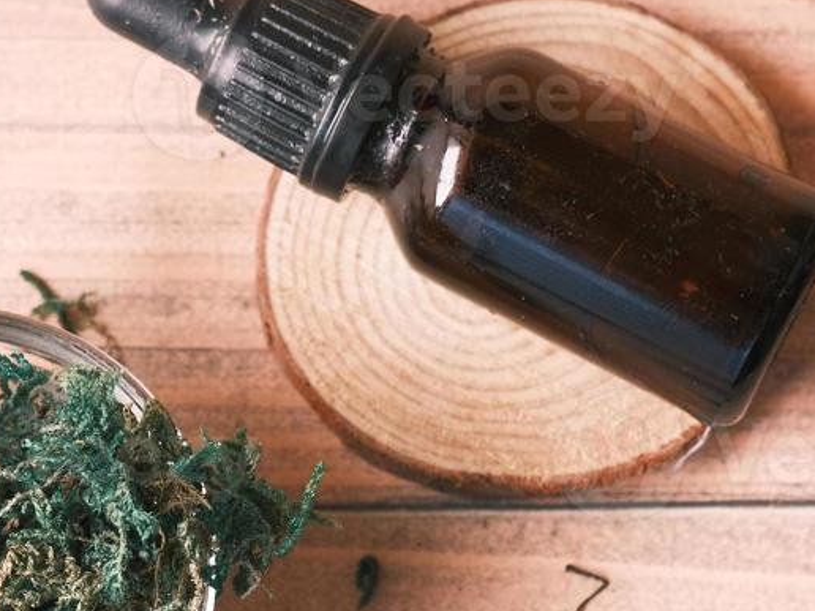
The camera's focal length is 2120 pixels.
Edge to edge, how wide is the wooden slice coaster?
About 0.066 meters.
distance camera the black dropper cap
Approximately 0.249 meters.
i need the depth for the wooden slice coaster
0.281 meters from the camera.
